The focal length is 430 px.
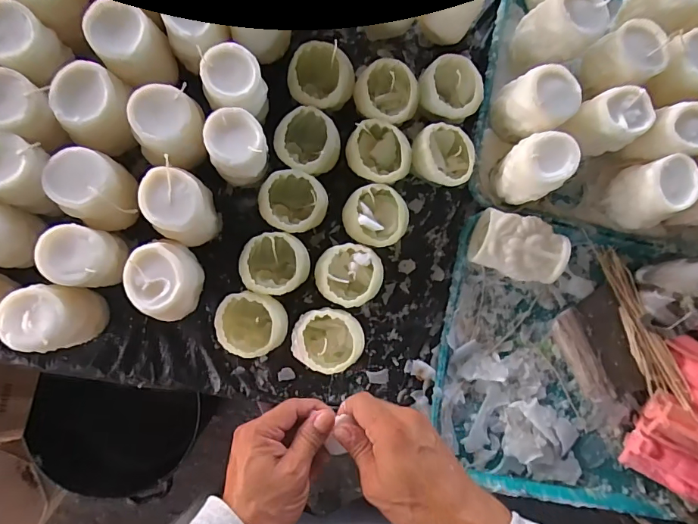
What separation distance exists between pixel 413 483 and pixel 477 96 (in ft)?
1.384

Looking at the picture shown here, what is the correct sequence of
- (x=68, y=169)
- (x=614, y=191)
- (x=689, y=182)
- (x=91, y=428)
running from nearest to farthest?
(x=68, y=169) < (x=689, y=182) < (x=614, y=191) < (x=91, y=428)

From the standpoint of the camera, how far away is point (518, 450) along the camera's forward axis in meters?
0.544

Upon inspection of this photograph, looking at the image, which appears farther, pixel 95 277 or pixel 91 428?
pixel 91 428

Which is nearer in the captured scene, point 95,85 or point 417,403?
point 95,85

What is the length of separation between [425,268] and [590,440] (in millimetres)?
309

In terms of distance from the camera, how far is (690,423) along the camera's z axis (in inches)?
20.46

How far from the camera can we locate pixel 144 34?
439 mm

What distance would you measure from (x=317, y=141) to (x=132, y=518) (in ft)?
3.598

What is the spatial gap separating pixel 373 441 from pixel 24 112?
1.469ft

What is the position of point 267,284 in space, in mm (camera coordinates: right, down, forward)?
(-90, 25, 479)

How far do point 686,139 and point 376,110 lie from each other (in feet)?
1.180

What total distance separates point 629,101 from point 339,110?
0.333m

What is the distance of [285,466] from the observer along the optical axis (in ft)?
1.134

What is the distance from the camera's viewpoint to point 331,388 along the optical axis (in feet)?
1.765

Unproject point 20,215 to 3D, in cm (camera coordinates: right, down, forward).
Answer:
(-33.8, -4.8, 44.7)

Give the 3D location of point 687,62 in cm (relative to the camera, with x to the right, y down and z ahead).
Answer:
(38.9, -22.9, 49.9)

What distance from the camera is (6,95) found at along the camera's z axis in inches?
16.42

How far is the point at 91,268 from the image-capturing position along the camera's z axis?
16.31 inches

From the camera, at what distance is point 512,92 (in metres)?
0.508

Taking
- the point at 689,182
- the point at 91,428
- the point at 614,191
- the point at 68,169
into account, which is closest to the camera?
the point at 68,169

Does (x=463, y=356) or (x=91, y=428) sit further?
(x=91, y=428)

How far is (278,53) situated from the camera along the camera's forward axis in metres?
0.532
